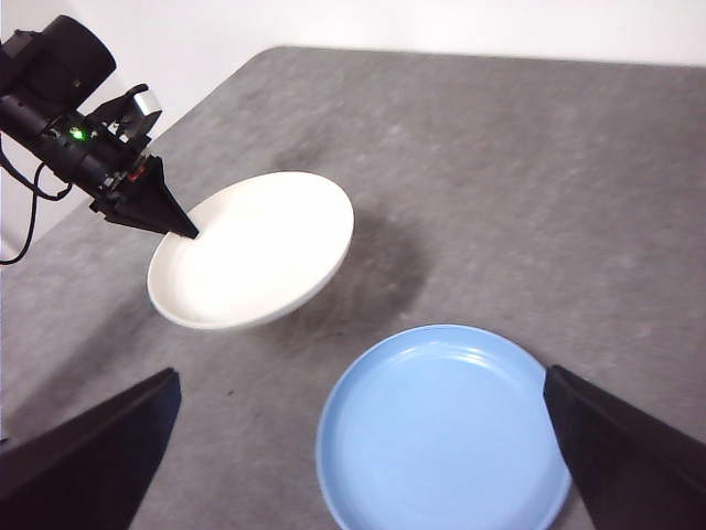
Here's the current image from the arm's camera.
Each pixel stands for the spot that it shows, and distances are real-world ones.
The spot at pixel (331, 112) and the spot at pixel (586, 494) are 74.1 cm apart.
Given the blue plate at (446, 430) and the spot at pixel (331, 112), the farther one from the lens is the spot at pixel (331, 112).
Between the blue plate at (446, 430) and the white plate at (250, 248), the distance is 23.9 cm.
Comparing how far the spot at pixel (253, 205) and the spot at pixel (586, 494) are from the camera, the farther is the spot at pixel (253, 205).
